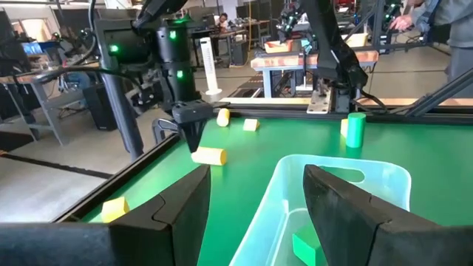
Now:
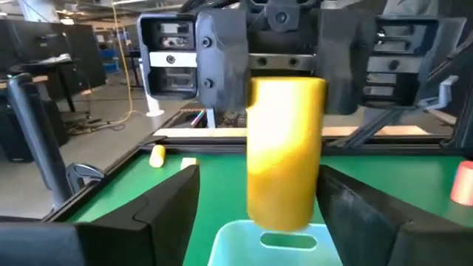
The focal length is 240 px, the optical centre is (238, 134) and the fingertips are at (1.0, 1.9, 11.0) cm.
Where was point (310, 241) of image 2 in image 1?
[359, 175]
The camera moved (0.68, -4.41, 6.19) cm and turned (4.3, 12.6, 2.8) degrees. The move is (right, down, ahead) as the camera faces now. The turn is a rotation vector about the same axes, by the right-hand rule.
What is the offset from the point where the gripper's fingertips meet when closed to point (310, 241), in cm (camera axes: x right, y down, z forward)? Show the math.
In image 1: (359, 175)
Lens distortion: small
With the camera's turn undone = (359, 175) rotated by (-4.3, -12.6, -2.8) degrees = (302, 185)
Disparity in y = 185 - 241 = -56 px
Pixels from centre = 185 - 134 = 51 px
Depth = (focal length * move down - pixels from centre * move ahead) / disparity = (240 * (-4.41) - 51 * 6.19) / (-56) = (-1058.4 - 315.69) / (-56) = -1374.09 / (-56) = 24.5 cm
Right of the camera: about 7.5 cm
Down from the camera: about 11.1 cm
Offset = (right, down, depth) - fingertips = (7.5, 11.1, 24.5) - (1.0, 1.9, 11.0) = (6.5, 9.2, 13.5) cm
Is that point where the fingertips would close? no
